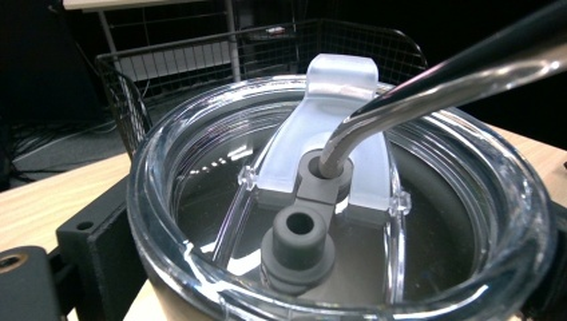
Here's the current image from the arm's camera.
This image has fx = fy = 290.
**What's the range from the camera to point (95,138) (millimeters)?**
1751 millimeters

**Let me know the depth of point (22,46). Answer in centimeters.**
144.1 centimeters

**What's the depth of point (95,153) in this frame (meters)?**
1.619 meters

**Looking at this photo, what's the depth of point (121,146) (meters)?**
1.677 meters

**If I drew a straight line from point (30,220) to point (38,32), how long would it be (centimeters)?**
156.4 centimeters

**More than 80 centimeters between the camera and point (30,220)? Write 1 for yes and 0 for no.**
0

